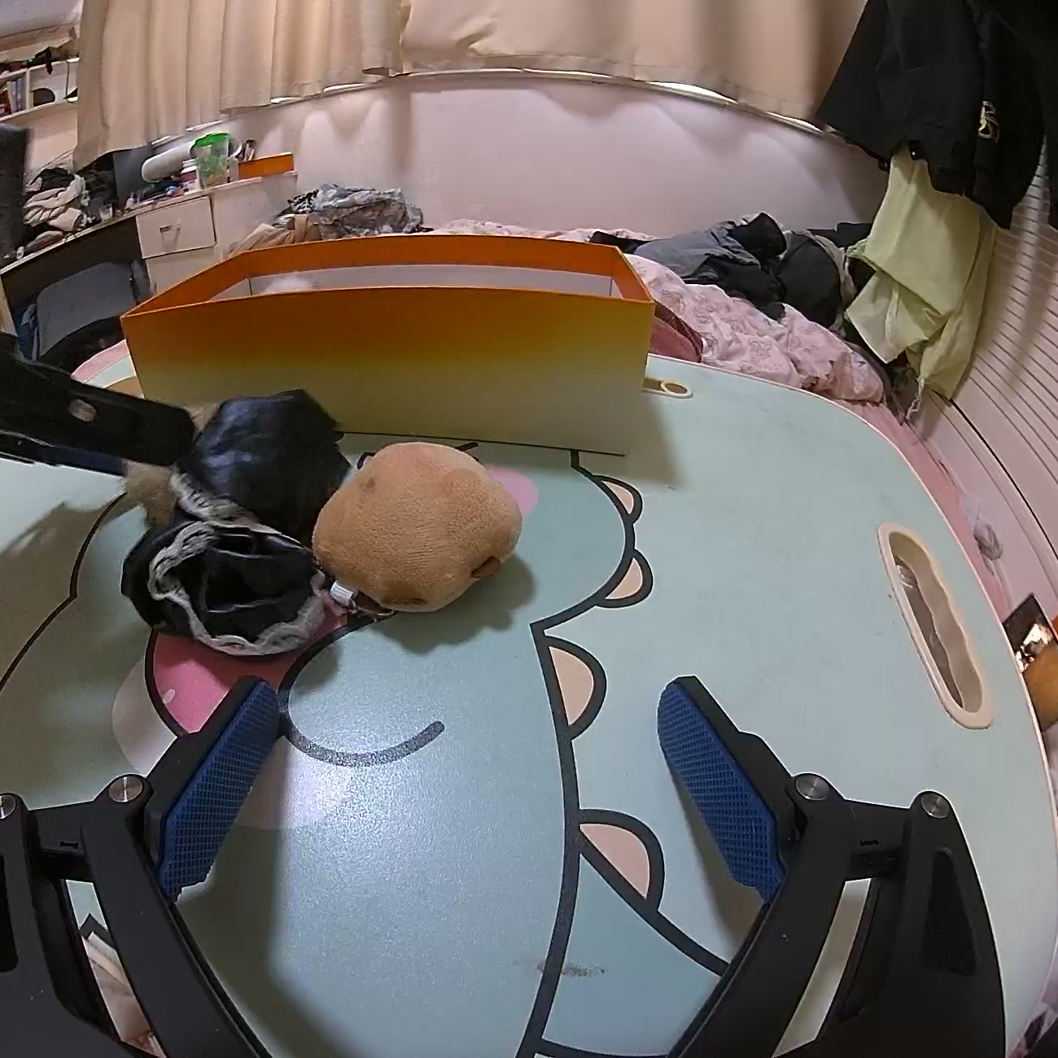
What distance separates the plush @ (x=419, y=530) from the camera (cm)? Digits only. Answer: 12.6
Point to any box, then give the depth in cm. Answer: (x=386, y=358), 17.8 cm
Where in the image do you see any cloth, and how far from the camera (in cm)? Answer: (x=241, y=521), 12.3 cm
